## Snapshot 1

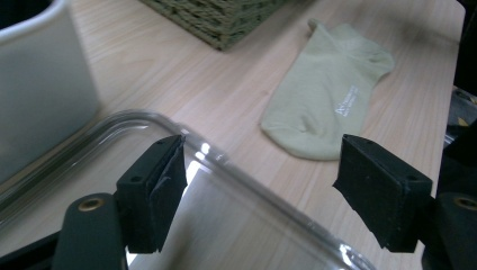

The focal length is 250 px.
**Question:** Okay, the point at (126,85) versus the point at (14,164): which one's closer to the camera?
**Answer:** the point at (14,164)

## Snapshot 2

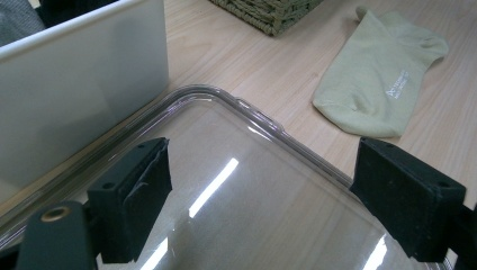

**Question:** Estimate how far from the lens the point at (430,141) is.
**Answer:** roughly 0.185 meters

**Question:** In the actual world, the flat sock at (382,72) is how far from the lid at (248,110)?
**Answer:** roughly 0.136 meters

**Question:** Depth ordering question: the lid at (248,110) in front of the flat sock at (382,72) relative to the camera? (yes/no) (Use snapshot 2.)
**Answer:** yes

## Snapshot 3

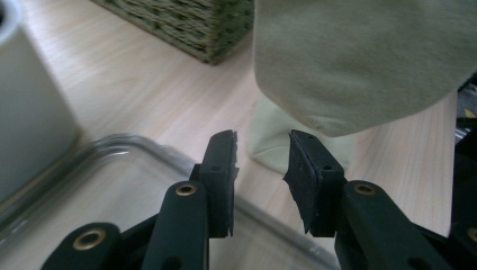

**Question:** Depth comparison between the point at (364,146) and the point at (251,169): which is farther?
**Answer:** the point at (364,146)

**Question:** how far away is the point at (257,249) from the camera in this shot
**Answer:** roughly 0.129 meters

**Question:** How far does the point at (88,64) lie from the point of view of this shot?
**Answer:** roughly 0.183 meters

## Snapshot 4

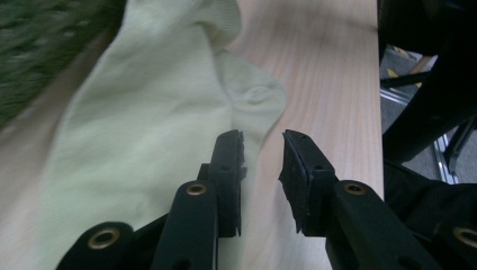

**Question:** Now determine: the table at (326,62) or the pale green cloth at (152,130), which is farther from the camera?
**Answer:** the table

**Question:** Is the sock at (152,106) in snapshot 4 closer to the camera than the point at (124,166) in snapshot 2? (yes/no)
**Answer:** no

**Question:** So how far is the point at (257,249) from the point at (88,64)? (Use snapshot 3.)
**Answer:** roughly 0.177 meters

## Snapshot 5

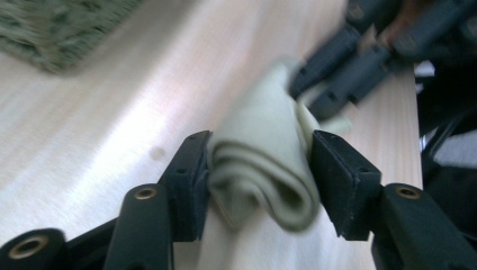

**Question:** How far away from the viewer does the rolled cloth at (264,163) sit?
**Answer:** roughly 0.080 meters

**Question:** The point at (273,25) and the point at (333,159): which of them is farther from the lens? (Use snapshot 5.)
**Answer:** the point at (273,25)

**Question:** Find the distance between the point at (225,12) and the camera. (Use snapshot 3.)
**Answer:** roughly 0.178 meters

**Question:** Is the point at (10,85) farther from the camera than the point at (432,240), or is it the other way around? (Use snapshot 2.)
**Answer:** the point at (10,85)

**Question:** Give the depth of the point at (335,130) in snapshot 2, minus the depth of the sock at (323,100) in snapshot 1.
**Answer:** -0.028 meters

